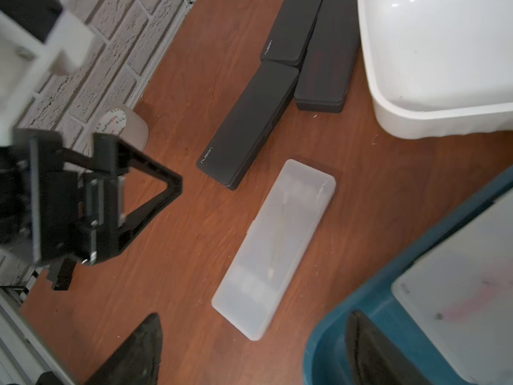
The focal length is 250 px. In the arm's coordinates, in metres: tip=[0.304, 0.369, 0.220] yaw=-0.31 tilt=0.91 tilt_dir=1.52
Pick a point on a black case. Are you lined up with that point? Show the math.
Black case: at (235, 145)
Going straight down, the gripper lands at: (316, 310)
Error right in the image ≈ -0.095 m
Error up in the image ≈ 0.203 m
Image right, in the arm's axes = (cos(yaw), sin(yaw)) = (cos(-0.31), sin(-0.31)) = (0.952, -0.305)
Image up, in the arm's axes = (-sin(yaw), cos(yaw)) = (0.305, 0.952)
Move = error right * image right + error up * image up = -0.095 * (0.952, -0.305) + 0.203 * (0.305, 0.952) = (-0.029, 0.222) m
Goal = tip + move = (0.304, 0.369) + (-0.029, 0.222) = (0.275, 0.591) m
Distance to move = sqrt((-0.029)^2 + 0.222^2) = 0.224 m
Lined up (within 0.02 m)? 0.224 >= 0.02, so no
